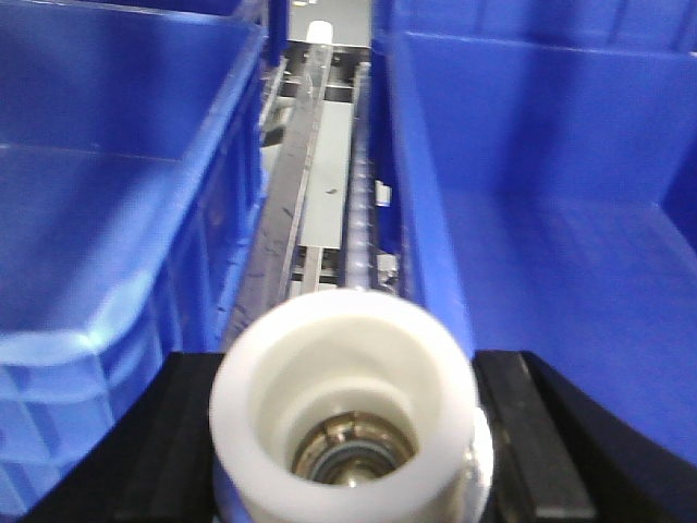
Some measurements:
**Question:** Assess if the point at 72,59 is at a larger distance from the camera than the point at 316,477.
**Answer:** Yes.

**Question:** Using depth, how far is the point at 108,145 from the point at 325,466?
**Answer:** roughly 598 mm

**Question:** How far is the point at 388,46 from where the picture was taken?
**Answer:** The point at 388,46 sits about 494 mm away.

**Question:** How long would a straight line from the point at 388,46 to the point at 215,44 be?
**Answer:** Somewhere around 180 mm.

